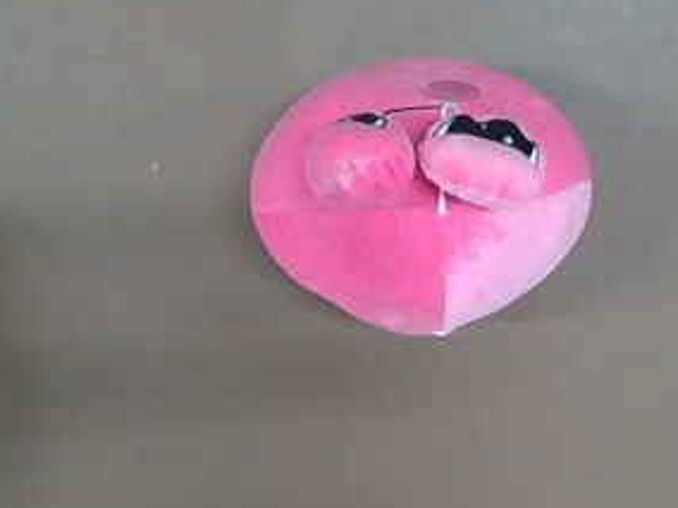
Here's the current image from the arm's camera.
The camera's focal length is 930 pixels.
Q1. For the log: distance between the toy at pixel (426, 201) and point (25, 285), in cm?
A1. 32.9 centimeters

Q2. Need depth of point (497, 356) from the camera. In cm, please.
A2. 60.3 centimeters

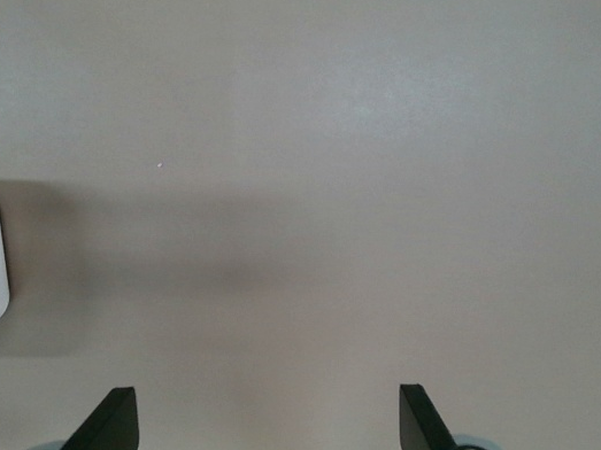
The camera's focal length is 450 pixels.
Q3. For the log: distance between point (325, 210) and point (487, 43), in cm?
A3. 28.7 centimeters

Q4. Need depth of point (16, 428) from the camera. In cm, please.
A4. 67.0 centimeters

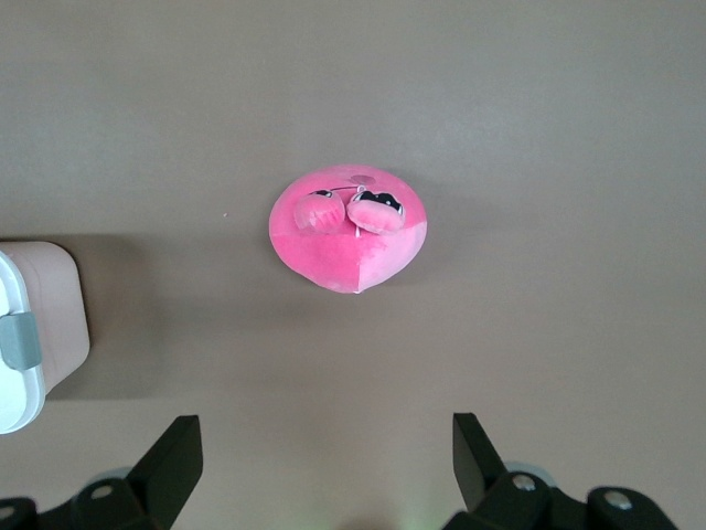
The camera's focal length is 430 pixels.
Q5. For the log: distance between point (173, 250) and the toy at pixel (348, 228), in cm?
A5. 31.0 centimeters

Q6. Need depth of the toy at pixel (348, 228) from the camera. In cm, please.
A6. 42.8 centimeters

